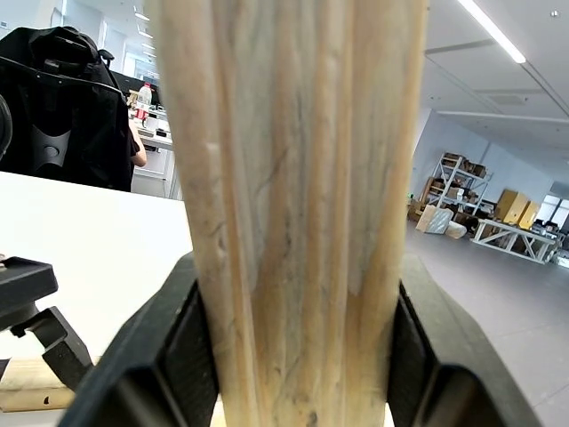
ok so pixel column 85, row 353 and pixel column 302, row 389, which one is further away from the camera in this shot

pixel column 85, row 353

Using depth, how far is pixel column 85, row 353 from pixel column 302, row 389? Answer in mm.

approximately 209 mm

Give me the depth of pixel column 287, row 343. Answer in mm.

approximately 68 mm

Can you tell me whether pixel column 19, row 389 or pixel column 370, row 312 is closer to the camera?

pixel column 370, row 312

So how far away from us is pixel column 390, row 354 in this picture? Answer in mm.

approximately 66 mm

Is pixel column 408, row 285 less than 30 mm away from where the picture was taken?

no

